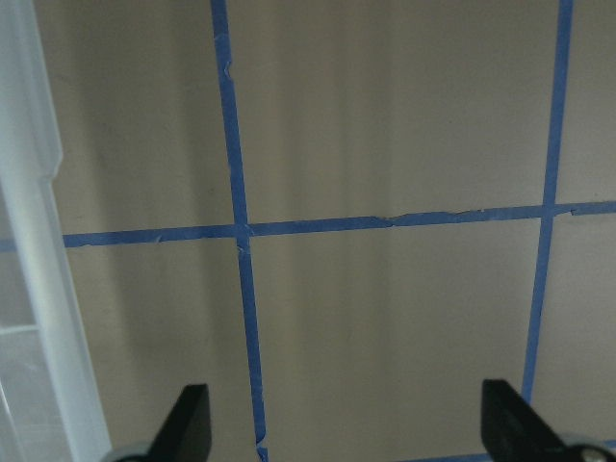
What distance separates the spot at pixel column 520, row 187 from the camera? Tell me briefly.
12.9 inches or so.
What is the true 3D distance from the spot at pixel column 238, row 181 to the spot at pixel column 248, row 442? Tell me briefly.
Looks like 9.2 inches.
What's the range from the camera to the spot at pixel column 248, row 442? Answer in a sentence.
The depth is 15.4 inches.
Camera-to-spot at pixel column 238, row 181 range? Answer in a sentence.
It's 12.4 inches away.
Which is nearer to us in this shot, the spot at pixel column 146, row 408 or the spot at pixel column 325, row 53? Answer in a sentence.
It looks like the spot at pixel column 325, row 53 is nearer.
What's the range from the camera to the spot at pixel column 173, row 223? Tell me briefly.
Approximately 12.7 inches.
More than 20 inches between the camera and the spot at pixel column 362, row 131? Write 1 for yes and 0 for no.
0
